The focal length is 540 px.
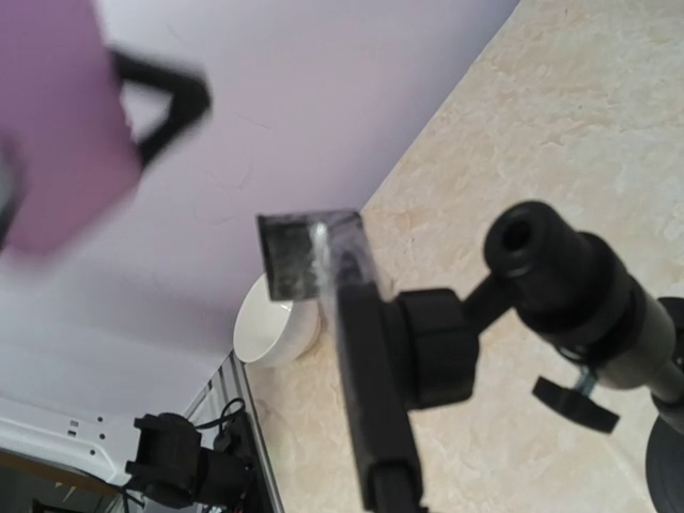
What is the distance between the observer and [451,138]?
592 millimetres

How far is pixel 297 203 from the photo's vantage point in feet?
2.292

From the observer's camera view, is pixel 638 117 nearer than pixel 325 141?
Yes

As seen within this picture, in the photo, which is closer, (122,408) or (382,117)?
(382,117)

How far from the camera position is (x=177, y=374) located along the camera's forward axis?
30.56 inches

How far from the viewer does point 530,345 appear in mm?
398

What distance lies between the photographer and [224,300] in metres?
0.738

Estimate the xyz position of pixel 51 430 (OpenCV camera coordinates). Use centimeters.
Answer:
(-26.8, 16.3, 46.5)

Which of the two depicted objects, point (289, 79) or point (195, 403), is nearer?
point (289, 79)

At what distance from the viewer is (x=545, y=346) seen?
38.7 cm

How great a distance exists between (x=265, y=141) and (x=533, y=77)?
314 millimetres

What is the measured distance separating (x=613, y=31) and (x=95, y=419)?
24.51 inches

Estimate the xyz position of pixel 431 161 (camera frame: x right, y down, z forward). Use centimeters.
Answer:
(10.6, -10.7, 60.3)

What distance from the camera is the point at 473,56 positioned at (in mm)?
668

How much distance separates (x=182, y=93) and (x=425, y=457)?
361 mm

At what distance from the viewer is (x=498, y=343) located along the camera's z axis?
424mm

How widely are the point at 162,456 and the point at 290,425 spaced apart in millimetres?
146
